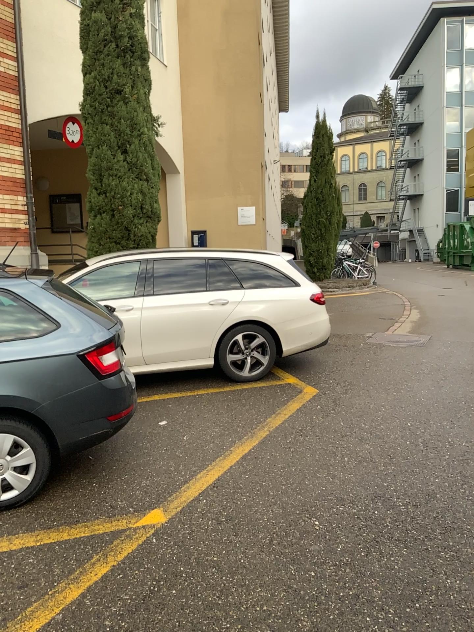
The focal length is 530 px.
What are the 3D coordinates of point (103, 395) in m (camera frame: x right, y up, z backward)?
(-0.86, -0.56, -3.43)

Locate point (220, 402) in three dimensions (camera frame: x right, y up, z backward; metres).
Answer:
(-0.15, -0.88, -4.97)

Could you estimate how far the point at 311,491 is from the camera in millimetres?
3314

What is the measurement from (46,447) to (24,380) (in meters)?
0.48

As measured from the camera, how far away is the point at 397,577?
2.49 metres

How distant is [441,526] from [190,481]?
1547 mm

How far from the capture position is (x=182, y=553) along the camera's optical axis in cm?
271

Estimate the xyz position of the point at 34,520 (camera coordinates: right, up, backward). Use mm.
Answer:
(-1167, -1228, -3057)

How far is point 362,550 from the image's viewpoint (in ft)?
8.85

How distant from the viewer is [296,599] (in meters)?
2.37

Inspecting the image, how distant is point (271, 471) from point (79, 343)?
155 centimetres

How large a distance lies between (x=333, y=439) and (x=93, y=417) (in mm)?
1826

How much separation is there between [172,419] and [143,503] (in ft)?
4.49

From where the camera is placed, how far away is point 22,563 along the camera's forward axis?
8.72 feet

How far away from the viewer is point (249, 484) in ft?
11.3

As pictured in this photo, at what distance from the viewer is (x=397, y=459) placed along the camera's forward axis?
12.2 feet

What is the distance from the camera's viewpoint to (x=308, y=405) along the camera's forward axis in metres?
4.82

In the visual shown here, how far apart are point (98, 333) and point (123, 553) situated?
1.47 metres
